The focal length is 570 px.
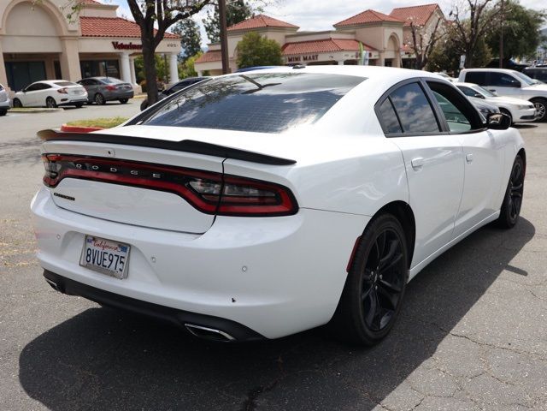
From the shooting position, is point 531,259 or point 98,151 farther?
point 531,259

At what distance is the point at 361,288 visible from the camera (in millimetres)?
3109

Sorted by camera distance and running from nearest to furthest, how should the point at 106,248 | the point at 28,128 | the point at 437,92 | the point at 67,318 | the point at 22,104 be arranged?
the point at 106,248 < the point at 67,318 < the point at 437,92 < the point at 28,128 < the point at 22,104

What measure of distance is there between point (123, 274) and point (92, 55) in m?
40.2

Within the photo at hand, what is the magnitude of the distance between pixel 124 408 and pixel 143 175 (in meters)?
1.13

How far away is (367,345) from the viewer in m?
3.22

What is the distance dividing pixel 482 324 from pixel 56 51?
123 ft

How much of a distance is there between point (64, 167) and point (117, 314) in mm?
1128

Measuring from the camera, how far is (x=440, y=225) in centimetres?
392

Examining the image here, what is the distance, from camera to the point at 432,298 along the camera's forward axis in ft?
13.2

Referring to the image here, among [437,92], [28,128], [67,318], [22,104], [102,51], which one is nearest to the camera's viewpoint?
[67,318]

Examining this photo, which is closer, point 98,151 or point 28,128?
point 98,151

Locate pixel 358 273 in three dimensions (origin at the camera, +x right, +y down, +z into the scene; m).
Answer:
(0.45, 0.36, 2.98)

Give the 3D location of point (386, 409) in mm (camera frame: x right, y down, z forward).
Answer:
(542, 976, 2707)

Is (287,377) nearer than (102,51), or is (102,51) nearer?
(287,377)

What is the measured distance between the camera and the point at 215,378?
2.99 meters

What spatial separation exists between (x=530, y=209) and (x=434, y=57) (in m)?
48.3

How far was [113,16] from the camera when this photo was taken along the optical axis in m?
42.6

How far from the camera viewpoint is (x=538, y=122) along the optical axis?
59.9ft

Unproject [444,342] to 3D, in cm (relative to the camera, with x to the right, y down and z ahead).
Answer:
(101, 82, 336)

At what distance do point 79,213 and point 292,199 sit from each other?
1.25 meters

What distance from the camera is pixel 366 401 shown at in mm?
2773

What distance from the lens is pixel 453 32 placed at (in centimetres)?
4094
